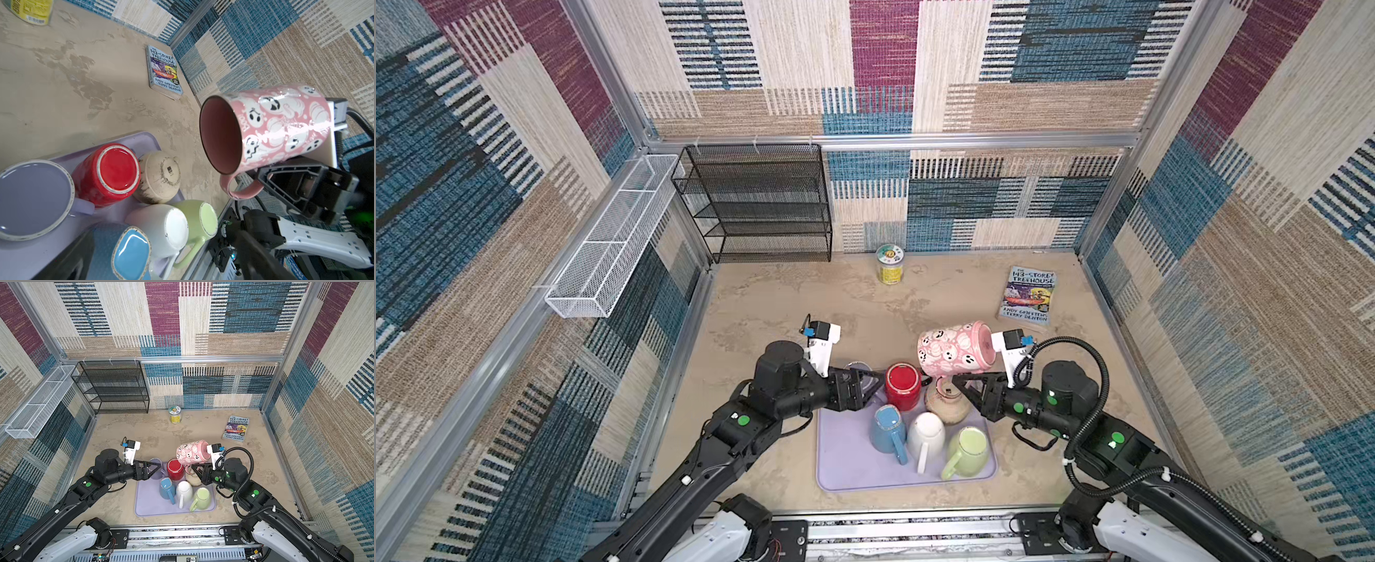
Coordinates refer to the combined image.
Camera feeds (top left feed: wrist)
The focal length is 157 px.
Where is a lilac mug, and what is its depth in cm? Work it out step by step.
Location: (25, 198)
Endpoints: (16, 163), (46, 233)
Apparent size = sqrt((46 - 16)^2 + (233 - 163)^2) = 76 px
True size: about 7.3 cm
Depth = focal length * true size / apparent size = 157 * 7.3 / 76 = 15.1 cm
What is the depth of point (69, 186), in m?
0.185
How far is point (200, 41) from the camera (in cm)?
75.9
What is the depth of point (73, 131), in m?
0.302
